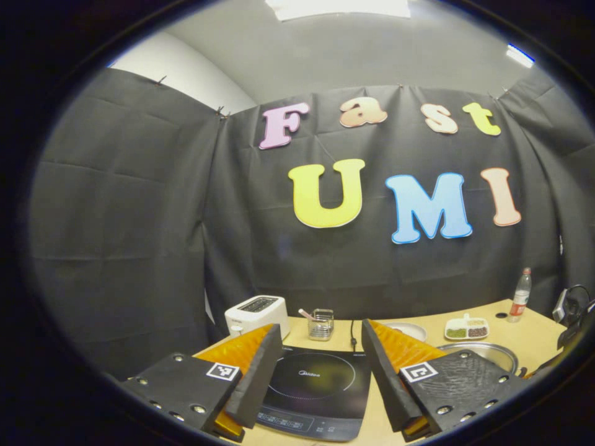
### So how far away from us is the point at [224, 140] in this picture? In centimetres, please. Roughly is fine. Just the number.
111

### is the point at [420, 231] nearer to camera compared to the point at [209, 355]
Nope.

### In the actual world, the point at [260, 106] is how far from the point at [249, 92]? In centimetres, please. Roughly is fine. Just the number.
156

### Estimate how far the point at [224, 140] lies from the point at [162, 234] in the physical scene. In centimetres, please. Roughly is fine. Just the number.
75

